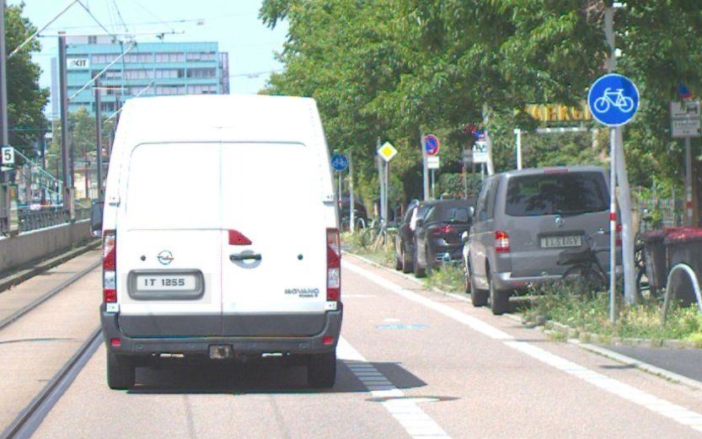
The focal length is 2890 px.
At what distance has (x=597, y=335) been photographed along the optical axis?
33.2 m

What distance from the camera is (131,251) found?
23528mm

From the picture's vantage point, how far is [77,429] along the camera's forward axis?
20072 millimetres

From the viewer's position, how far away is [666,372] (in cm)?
2690

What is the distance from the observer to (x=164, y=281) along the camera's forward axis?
919 inches

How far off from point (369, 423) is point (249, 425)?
0.94 metres

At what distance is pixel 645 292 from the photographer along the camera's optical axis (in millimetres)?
35628

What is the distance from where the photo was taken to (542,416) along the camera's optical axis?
21370 millimetres

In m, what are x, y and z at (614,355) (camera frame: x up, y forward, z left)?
(-1.38, 29.71, -2.70)

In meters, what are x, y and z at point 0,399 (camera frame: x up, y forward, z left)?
(-1.43, 23.02, 2.81)

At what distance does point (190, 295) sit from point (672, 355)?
7.20m

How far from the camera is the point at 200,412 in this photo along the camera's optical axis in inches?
857

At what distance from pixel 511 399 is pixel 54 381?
4.59m

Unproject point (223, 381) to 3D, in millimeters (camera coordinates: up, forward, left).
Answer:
(-1423, 25558, 1129)

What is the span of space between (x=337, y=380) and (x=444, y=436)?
501cm

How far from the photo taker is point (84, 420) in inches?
825

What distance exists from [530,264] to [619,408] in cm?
1714
